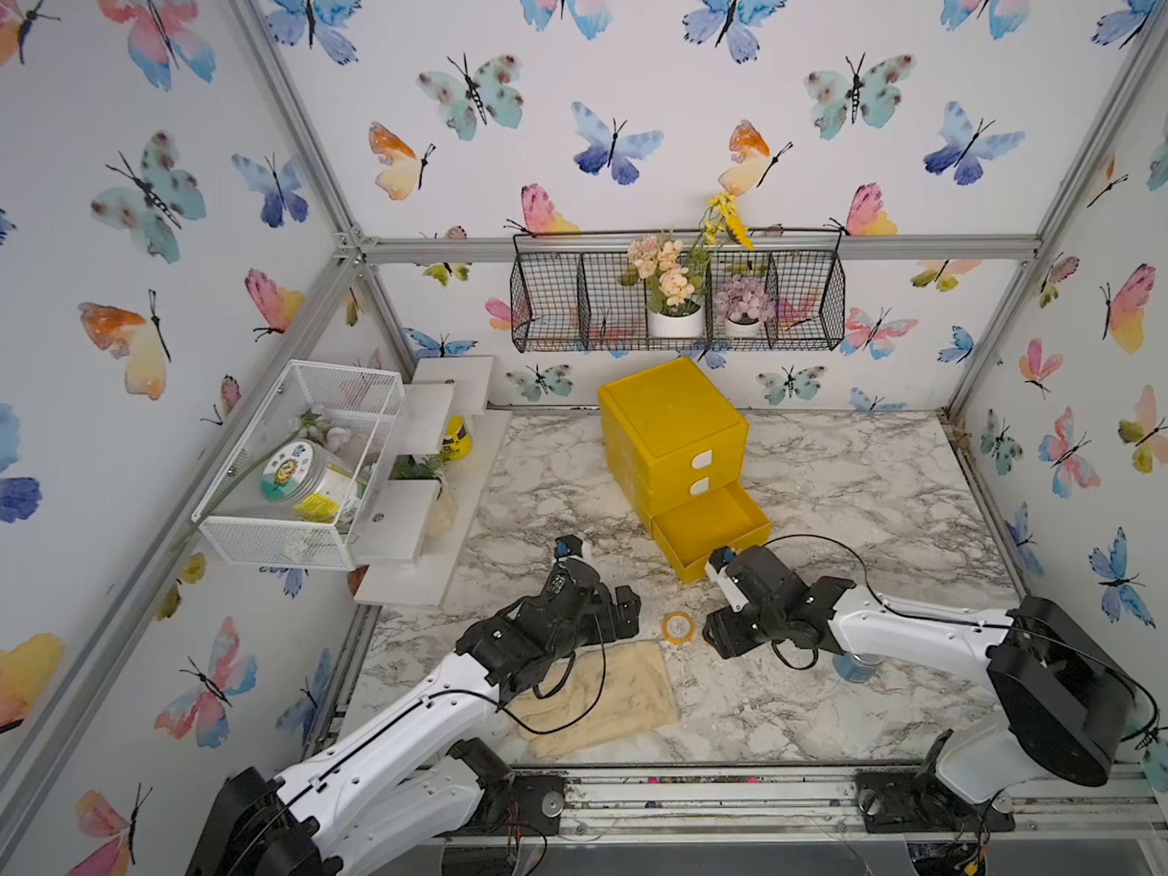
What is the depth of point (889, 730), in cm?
82.0
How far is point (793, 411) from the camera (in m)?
1.263
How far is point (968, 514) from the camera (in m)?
1.068
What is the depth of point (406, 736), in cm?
47.8
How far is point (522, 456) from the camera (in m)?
1.155
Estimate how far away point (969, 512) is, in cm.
107.2
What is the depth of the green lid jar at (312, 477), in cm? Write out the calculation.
Physical span ≈ 6.6 cm
Edge pixels: (301, 504), (324, 450)
Span in pixels = sqrt((324 - 301)^2 + (504 - 450)^2) = 59 px
Focal length ≈ 550 px
Depth = focal length * physical span / span in pixels = 550 * 6.6 / 59 = 61.5 cm
